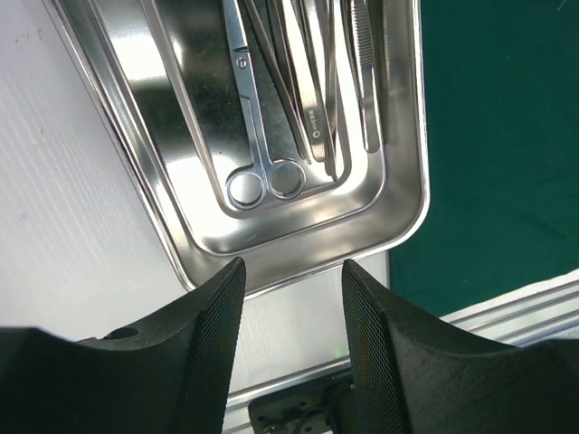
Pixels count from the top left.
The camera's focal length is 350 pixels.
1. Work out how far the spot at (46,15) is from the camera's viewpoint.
17 cm from the camera.
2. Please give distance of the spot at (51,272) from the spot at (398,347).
About 23 cm.
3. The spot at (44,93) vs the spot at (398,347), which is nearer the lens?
Pretty sure it's the spot at (398,347).
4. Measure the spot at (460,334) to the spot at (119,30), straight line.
About 20 cm.
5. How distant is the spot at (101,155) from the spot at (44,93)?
It comes to 4 cm.
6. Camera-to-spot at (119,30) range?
Maybe 18 cm.
